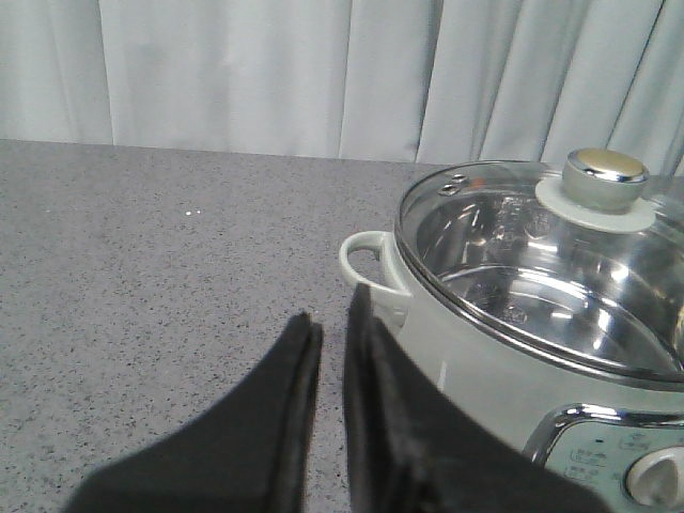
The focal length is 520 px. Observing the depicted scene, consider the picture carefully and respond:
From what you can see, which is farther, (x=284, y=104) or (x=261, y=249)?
(x=284, y=104)

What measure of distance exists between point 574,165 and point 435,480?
288 millimetres

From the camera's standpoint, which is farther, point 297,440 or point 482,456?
point 297,440

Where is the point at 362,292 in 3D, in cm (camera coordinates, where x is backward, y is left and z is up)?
(-13.6, -0.5, -1.6)

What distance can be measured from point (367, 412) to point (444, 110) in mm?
688

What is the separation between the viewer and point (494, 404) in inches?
10.97

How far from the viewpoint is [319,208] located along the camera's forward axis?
63.8cm

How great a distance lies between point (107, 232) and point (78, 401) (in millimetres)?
229

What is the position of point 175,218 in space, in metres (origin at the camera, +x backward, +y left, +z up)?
(-0.591, 0.188, 0.016)

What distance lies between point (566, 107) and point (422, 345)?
579 mm

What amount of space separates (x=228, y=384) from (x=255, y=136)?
0.437m

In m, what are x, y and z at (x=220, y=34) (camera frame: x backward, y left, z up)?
(-0.672, 0.156, 0.252)

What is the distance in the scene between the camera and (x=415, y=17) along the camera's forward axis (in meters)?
0.672

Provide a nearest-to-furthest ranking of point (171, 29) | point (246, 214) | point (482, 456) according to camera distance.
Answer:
point (482, 456)
point (246, 214)
point (171, 29)

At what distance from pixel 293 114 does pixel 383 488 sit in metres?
0.693

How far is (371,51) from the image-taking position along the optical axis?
68.8 centimetres

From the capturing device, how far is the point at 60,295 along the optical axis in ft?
1.528

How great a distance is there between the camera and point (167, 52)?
2.218 ft

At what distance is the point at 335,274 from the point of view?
1.722 ft

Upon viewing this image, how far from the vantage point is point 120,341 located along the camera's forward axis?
0.424 m

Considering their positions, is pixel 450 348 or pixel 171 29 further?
pixel 171 29

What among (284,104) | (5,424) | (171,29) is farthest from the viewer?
(284,104)

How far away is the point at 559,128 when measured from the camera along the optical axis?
77.1cm
